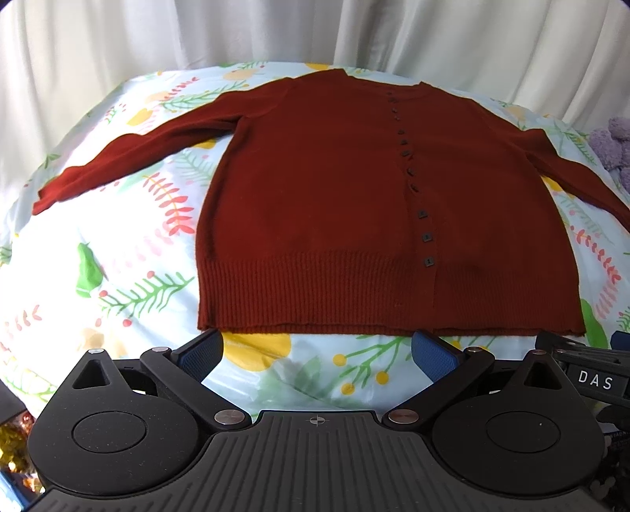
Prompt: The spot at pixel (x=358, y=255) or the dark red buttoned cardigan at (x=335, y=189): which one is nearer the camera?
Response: the spot at pixel (x=358, y=255)

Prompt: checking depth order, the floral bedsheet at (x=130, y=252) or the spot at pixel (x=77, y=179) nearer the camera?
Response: the floral bedsheet at (x=130, y=252)

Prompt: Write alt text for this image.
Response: A rust-red cardigan laid flat on a leafy patterned sheet in front of a black robot gripper.

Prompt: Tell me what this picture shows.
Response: A dark red buttoned cardigan is spread out on a white sheet with a colourful plant print, with black gripper hardware in the foreground.

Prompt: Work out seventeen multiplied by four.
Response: Seventeen multiplied by four is 68.

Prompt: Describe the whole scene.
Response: A rust-red knitted cardigan with a row of dark buttons lies flat with its sleeves spread on a white sheet printed with leaves and fruit-like shapes. Pale curtains hang behind it, and a fuzzy purple object is partly visible at the right edge. Black gripper parts fill the bottom of the view.

